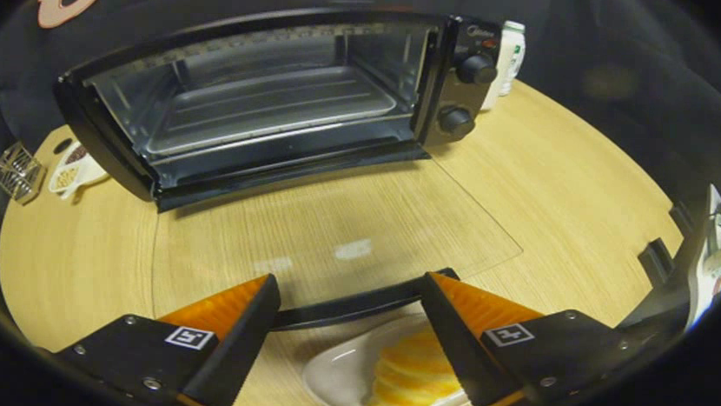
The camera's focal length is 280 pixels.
Q: Is the separation between the spot at column 181, row 353 and the camera under 0.1 metres? Write 1 for yes and 0 for no.
A: 1
Q: what is distance of the spot at column 413, row 219 to the camera
In metres, please. Number only.
A: 0.263
Q: Is the spot at column 290, row 119 farther from the camera than the black toaster oven located at column 274, row 95, or is it the other way around? (Use "NOT_FOUND" if it's out of view.)
A: black toaster oven located at column 274, row 95
